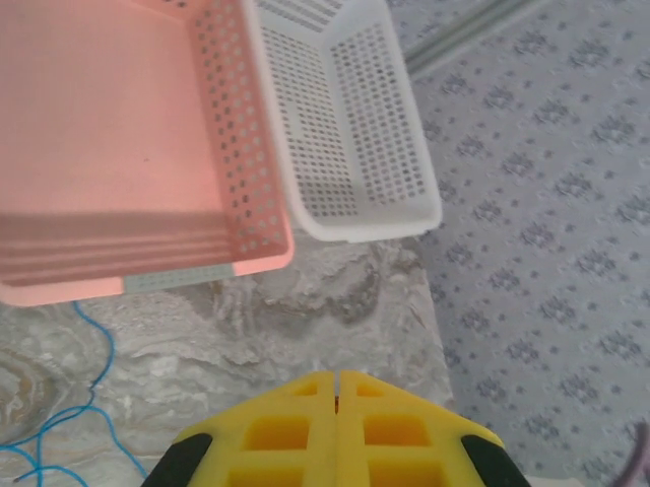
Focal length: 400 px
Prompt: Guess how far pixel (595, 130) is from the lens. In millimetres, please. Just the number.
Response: 555

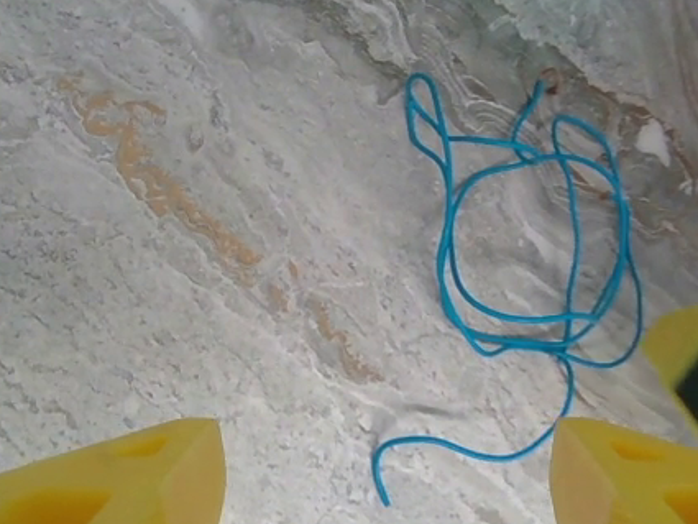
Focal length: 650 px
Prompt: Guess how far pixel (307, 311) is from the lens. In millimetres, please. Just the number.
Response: 195

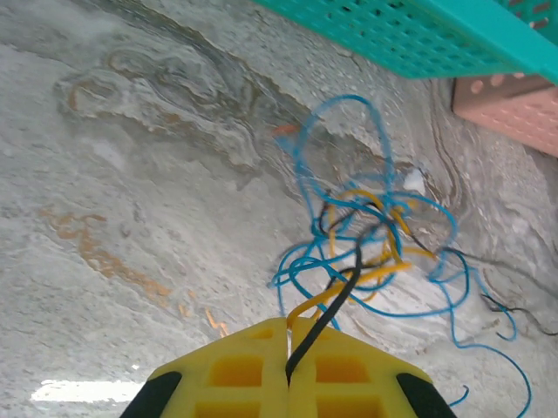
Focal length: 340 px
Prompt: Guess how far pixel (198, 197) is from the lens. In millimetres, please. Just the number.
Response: 185

